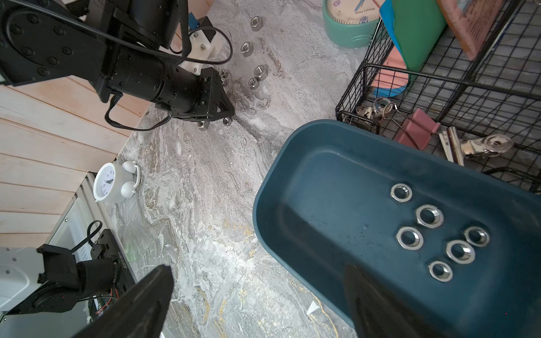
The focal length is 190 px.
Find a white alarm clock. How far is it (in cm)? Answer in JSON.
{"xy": [115, 187], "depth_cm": 43.1}
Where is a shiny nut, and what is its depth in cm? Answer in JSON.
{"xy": [246, 48], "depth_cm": 40.4}
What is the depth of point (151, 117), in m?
0.496
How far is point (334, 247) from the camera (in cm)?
24.8
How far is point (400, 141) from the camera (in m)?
0.226
